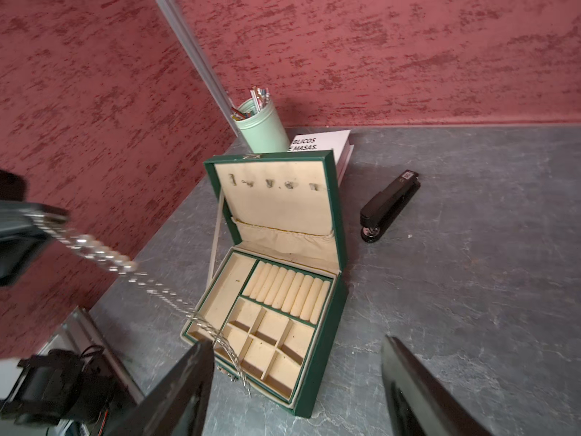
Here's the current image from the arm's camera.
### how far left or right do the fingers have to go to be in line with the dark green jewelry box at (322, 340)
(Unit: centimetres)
right by 3.8cm

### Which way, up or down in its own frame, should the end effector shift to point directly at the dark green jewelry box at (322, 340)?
down

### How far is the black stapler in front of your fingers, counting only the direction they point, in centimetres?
33.4cm

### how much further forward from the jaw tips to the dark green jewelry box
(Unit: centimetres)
16.6cm

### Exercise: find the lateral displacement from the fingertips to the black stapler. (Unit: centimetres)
right by 17.1cm

